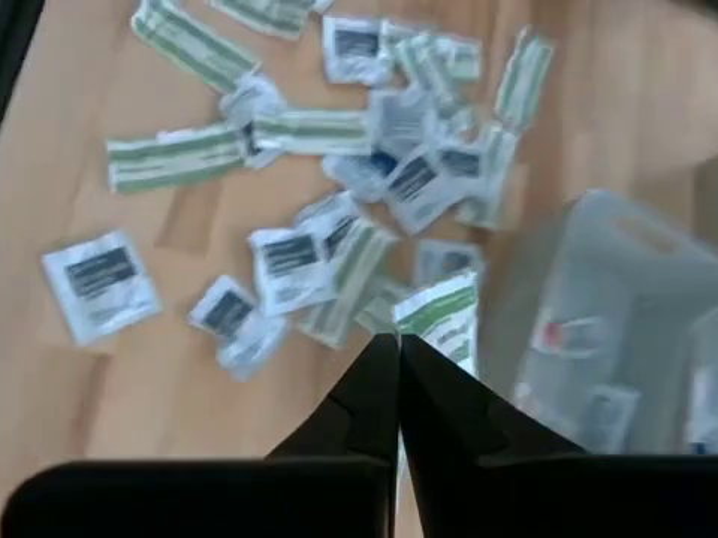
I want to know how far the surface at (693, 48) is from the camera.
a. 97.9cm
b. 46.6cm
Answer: b. 46.6cm
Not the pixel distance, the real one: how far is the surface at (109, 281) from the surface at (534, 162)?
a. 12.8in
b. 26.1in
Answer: a. 12.8in
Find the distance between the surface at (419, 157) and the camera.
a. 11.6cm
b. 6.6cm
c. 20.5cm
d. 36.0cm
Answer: d. 36.0cm
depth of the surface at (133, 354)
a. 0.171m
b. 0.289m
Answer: b. 0.289m
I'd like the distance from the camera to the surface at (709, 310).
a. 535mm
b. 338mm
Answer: b. 338mm
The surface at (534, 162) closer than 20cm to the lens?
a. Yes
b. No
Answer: b. No
